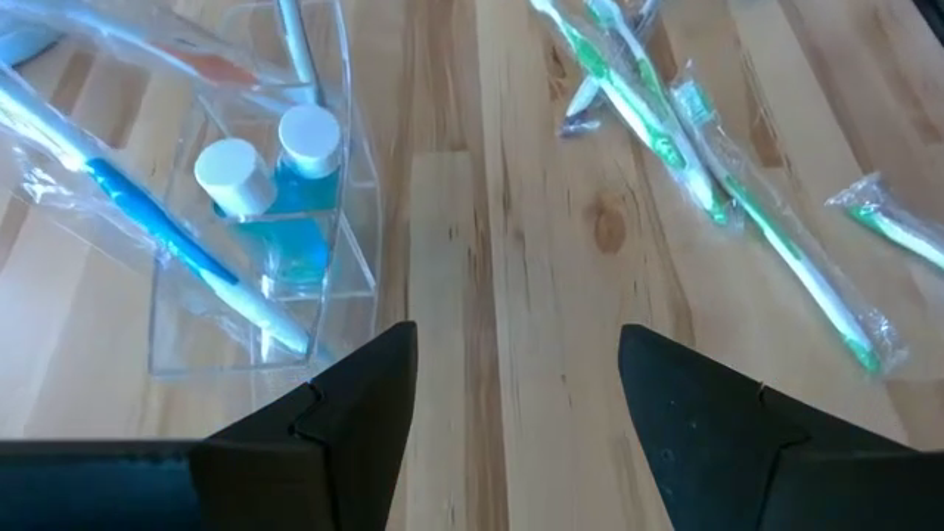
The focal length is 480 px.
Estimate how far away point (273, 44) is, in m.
0.338
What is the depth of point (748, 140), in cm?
29.2
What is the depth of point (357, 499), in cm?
6.9
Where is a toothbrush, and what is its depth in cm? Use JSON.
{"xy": [696, 108], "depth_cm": 28.3}
